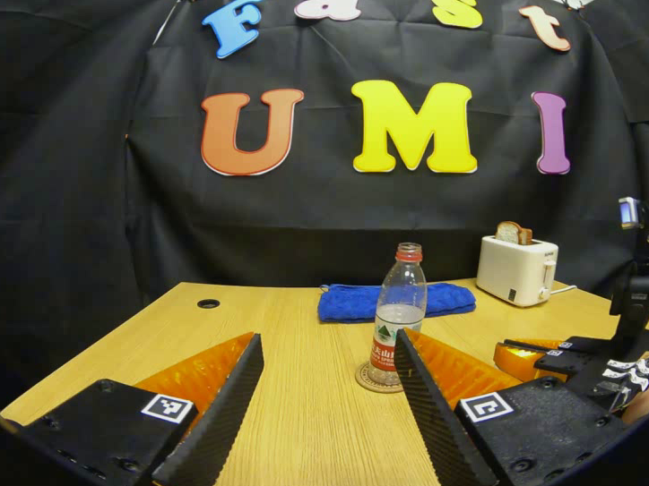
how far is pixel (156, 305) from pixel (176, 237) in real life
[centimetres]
About 25.3 centimetres.

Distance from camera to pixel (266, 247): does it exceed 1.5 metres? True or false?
False

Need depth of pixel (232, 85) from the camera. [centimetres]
I'd say 65.2 centimetres.

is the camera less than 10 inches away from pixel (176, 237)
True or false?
False

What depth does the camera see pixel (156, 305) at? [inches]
21.1 inches from the camera.

